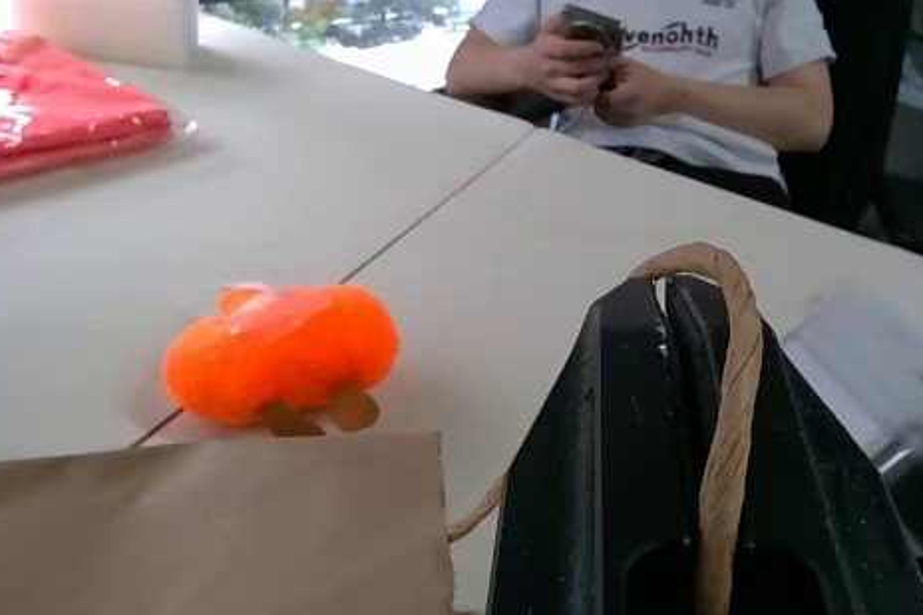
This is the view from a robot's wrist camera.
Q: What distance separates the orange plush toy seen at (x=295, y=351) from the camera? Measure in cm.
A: approximately 31.7cm
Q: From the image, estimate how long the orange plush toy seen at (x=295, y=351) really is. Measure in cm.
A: approximately 9.0cm
